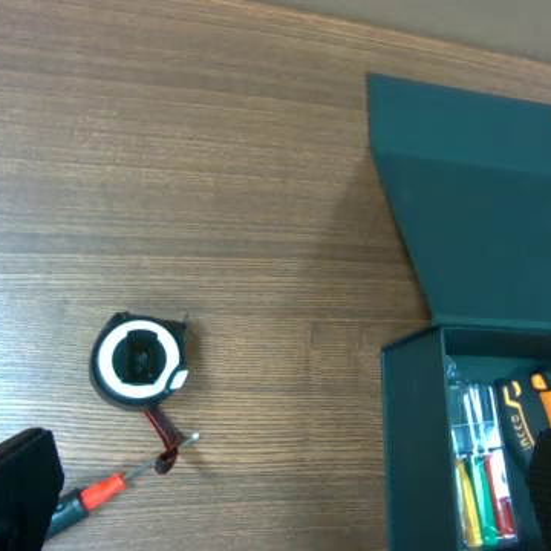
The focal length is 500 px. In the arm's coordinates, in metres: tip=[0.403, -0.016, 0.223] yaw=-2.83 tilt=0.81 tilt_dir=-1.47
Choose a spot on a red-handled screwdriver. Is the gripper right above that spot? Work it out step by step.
Red-handled screwdriver: at (74, 507)
Where the gripper would land: (214, 447)
Offset right in the image: about -0.076 m
Offset up in the image: about -0.033 m
Image right, in the arm's axes = (cos(yaw), sin(yaw)) = (cos(-2.83), sin(-2.83)) = (-0.952, -0.307)
Image up, in the arm's axes = (-sin(yaw), cos(yaw)) = (0.307, -0.952)
Move = offset right * image right + offset up * image up = -0.076 * (-0.952, -0.307) + (-0.033) * (0.307, -0.952) = (0.062, 0.055) m
Goal = tip + move = (0.403, -0.016) + (0.062, 0.055) = (0.465, 0.039) m
Distance to move = sqrt(0.062^2 + 0.055^2) = 0.083 m
Lined up (within 0.02 m)? 0.083 >= 0.02, so no
